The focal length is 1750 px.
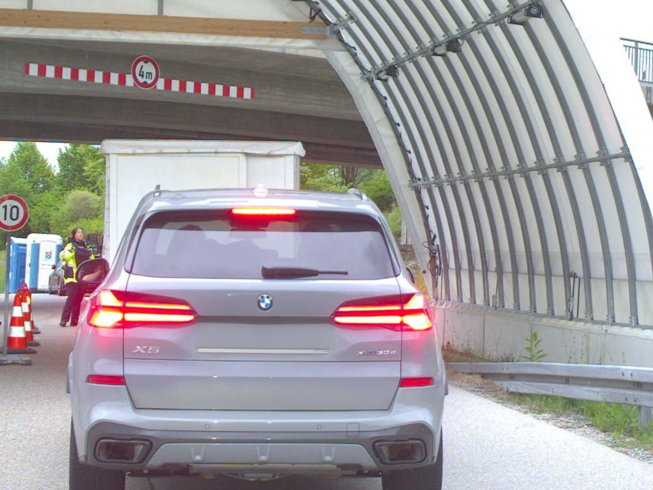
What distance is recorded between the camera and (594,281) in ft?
66.9

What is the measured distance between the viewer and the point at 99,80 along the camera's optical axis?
127ft

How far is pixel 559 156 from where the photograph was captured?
20360 mm

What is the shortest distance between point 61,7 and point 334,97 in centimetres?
1720

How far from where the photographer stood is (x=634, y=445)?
42.9 ft

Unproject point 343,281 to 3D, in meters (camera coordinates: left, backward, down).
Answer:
(-0.09, -8.82, 0.18)

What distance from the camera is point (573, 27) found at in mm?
18149

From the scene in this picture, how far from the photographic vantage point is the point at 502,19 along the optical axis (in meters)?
20.1

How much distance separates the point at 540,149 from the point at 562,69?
84.2 inches

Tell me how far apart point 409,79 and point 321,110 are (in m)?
17.9

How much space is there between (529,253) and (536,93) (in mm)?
2954

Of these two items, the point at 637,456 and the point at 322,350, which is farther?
the point at 637,456

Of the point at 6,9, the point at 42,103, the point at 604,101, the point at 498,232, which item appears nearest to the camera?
the point at 604,101

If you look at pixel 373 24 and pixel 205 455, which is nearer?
pixel 205 455

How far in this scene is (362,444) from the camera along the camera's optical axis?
8.50 meters

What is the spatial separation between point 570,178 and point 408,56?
4.93 metres

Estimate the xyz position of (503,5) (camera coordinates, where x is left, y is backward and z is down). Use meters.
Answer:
(-1.97, -19.51, -2.64)

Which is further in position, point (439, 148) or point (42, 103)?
point (42, 103)

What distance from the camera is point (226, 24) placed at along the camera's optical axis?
1028 inches

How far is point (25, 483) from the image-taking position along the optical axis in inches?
415

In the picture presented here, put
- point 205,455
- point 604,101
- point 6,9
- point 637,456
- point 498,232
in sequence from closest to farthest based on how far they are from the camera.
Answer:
point 205,455, point 637,456, point 604,101, point 498,232, point 6,9

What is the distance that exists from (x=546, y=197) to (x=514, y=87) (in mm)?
1387

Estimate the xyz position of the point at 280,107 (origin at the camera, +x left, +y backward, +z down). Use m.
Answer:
(1.11, -42.31, -3.29)
